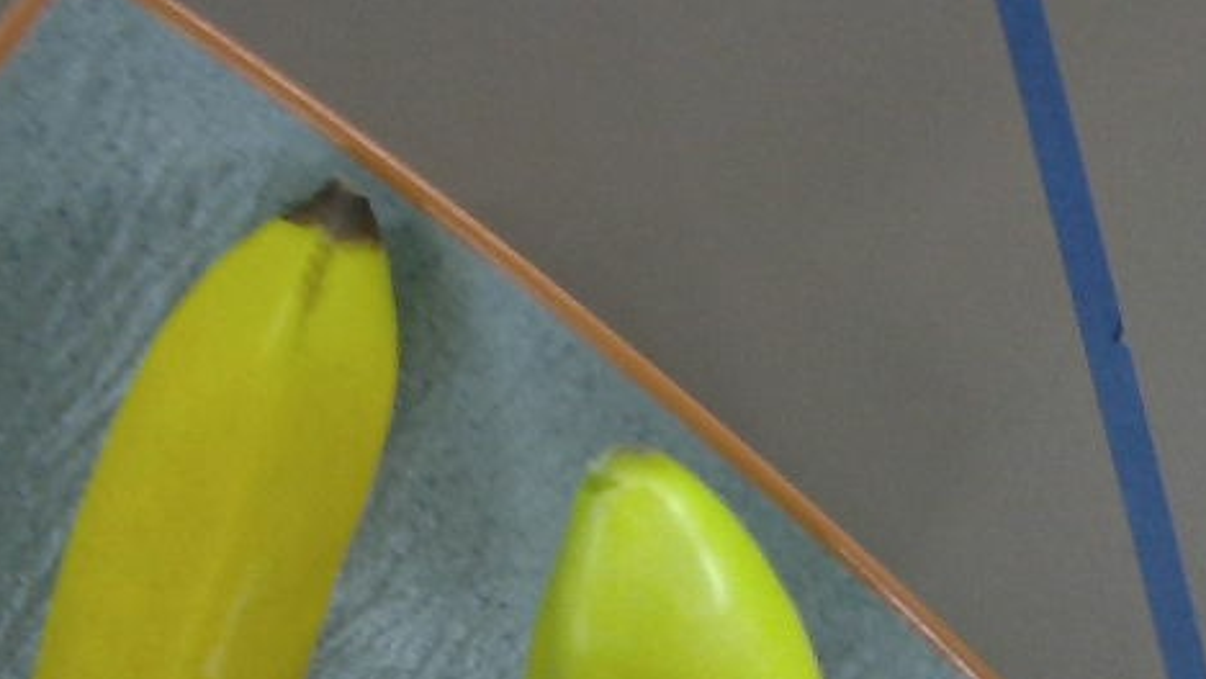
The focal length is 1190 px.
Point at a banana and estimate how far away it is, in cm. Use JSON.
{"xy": [240, 459], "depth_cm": 19.3}
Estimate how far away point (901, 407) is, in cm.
25.7
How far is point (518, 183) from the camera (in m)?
0.249
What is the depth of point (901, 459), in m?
0.258
